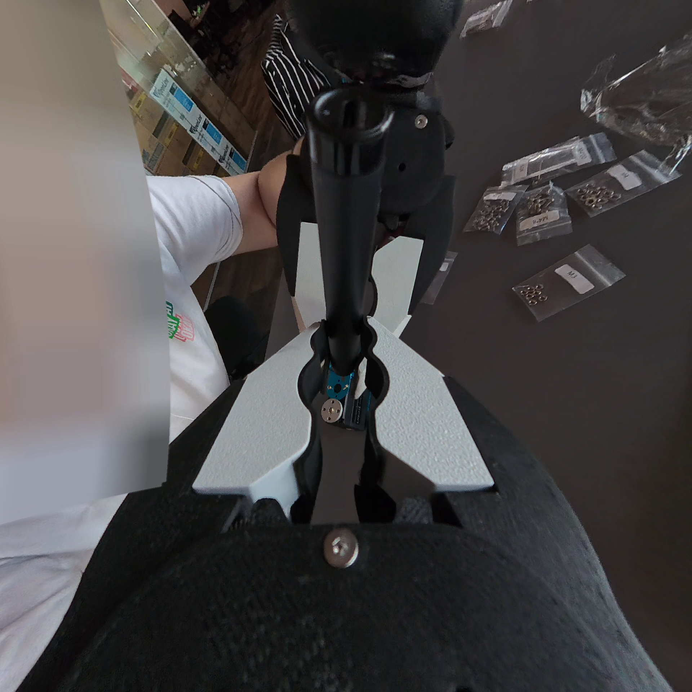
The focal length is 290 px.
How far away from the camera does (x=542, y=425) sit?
0.687ft

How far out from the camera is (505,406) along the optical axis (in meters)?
0.226

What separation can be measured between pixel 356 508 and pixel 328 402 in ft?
0.316

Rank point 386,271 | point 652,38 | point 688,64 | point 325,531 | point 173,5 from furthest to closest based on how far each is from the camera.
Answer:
point 173,5
point 652,38
point 688,64
point 386,271
point 325,531

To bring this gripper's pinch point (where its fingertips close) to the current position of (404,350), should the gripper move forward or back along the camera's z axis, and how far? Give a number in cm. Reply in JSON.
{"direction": "back", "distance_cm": 4.4}

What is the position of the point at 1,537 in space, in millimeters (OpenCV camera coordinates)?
(-253, 141, 213)

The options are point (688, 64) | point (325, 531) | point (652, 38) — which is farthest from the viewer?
point (652, 38)

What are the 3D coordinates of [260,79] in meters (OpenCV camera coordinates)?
(-1.300, -4.041, 4.408)

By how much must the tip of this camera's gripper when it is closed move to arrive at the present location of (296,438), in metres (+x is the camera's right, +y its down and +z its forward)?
(-0.011, 0.037, -0.078)

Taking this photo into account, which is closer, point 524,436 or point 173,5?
point 524,436

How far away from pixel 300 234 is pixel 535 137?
0.311 meters

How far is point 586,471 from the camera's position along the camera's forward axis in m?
0.188

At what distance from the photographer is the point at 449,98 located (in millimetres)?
402

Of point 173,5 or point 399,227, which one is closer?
point 399,227

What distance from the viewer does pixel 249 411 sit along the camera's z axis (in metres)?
0.083

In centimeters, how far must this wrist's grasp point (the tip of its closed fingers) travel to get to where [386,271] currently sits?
3.7

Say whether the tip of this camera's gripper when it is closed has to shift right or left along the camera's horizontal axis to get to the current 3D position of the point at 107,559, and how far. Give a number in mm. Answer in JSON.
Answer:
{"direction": "left", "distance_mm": 41}

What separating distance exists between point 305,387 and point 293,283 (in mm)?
85

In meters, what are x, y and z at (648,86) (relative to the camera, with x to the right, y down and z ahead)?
(0.268, -0.230, 0.257)

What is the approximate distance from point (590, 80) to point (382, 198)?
1.018ft

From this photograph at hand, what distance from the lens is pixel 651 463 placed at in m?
0.175

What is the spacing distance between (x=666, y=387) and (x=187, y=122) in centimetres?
384.3

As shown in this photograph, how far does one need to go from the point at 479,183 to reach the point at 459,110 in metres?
0.145

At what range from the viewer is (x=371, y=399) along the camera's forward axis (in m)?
0.287

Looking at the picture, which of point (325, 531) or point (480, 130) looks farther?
point (480, 130)

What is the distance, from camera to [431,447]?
72 mm

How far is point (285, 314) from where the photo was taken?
0.405m
